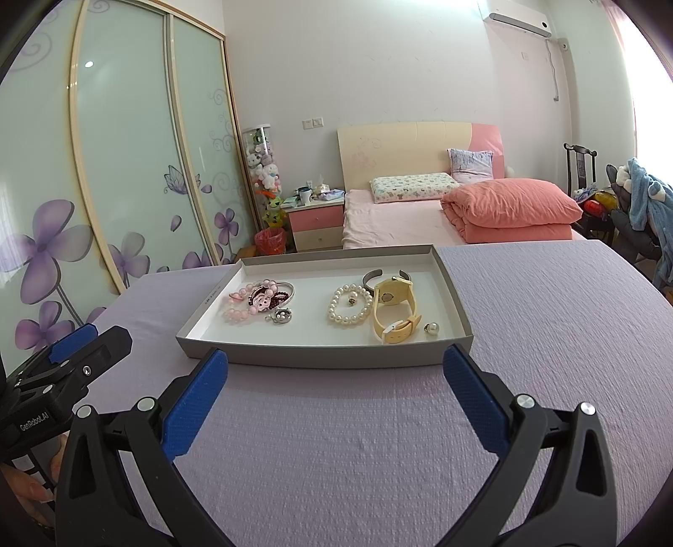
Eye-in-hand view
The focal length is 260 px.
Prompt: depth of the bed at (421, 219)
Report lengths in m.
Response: around 1.414m

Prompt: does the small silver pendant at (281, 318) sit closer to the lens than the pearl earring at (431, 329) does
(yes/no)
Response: no

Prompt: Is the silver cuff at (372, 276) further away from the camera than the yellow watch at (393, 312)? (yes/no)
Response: yes

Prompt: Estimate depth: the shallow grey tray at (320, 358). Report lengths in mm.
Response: around 234mm

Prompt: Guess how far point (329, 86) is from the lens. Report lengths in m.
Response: around 1.775m

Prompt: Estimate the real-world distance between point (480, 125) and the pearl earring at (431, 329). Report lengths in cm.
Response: around 233.2cm

